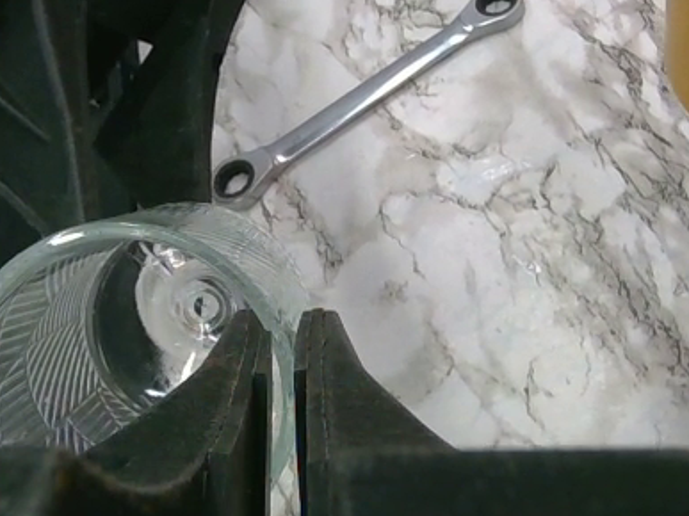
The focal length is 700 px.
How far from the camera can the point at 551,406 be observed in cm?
33.3

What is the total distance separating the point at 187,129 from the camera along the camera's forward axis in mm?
260

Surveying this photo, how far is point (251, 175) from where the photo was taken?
1.429 feet

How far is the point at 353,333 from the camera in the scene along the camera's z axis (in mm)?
379

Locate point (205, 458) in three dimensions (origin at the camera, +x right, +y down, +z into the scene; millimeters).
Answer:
(-15, 21, 74)

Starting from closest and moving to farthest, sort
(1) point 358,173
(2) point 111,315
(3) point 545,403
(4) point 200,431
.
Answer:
(4) point 200,431, (2) point 111,315, (3) point 545,403, (1) point 358,173

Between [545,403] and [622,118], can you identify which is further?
[622,118]

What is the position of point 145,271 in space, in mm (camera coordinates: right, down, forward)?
(-55, 4, 190)

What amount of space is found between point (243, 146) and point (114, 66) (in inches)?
7.37

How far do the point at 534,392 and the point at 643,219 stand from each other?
0.344 feet

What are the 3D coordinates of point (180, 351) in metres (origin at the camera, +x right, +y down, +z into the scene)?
(-0.046, 0.026, 0.196)

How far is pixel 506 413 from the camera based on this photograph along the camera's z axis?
0.337 metres

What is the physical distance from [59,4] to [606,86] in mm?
303

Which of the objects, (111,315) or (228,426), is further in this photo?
(111,315)

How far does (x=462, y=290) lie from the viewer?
14.61 inches

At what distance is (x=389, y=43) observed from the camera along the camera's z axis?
0.461 m

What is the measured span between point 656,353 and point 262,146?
0.256 m

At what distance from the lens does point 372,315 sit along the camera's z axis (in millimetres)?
381

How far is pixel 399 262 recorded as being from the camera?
389 millimetres

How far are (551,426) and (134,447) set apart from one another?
0.284 metres

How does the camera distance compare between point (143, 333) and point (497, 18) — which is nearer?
point (143, 333)

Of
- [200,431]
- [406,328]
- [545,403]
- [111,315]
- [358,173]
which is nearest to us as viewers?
[200,431]

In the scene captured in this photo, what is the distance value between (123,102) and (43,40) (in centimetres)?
6.1
